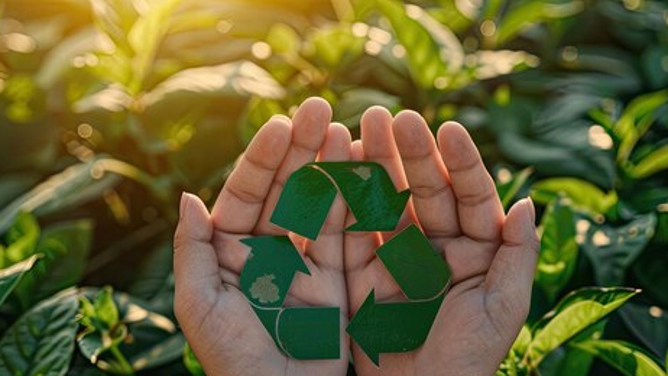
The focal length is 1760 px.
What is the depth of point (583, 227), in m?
1.137
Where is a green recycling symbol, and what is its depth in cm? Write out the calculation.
Position in the image: (392, 255)
Edges: (287, 182), (402, 352)
Size in the image = √((402 - 287)² + (352 - 182)²) = 205 px
Actual size ≈ 11.9 cm
Distance from the camera = focal length · actual size / size in the image = 1760 · 11.9 / 205 = 102.2 cm
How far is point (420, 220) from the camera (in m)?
1.039
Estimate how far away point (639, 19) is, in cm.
144.9
